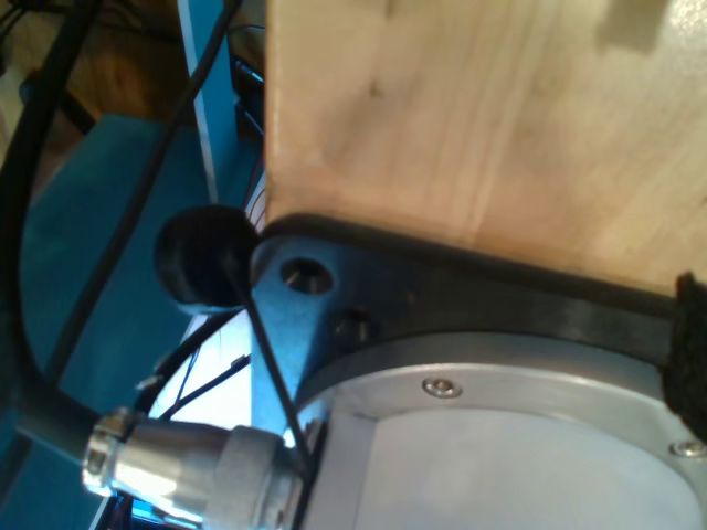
### the camera and pixel (70, 130) more than 300 cm apart? Return a boolean.
false

### Given 200 cm, is pixel (97, 170) nearer the camera than that? Return a boolean.
true

### Pixel (30, 265) — depth in centimeters?
102.2 cm, roughly.

